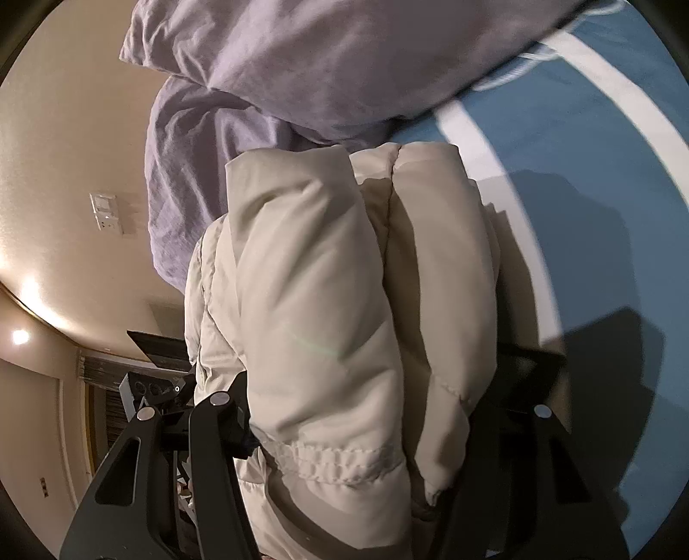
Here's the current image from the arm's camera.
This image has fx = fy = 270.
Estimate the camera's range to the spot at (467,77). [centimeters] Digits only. 15.7
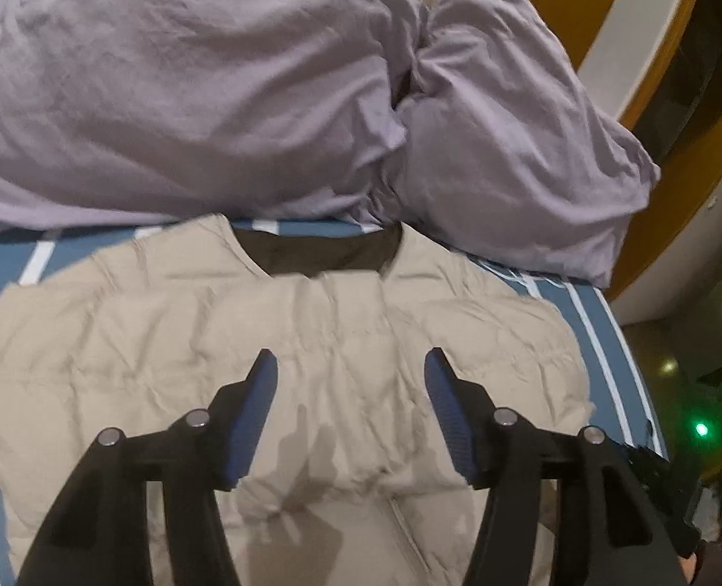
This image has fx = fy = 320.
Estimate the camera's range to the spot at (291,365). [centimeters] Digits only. 20.4
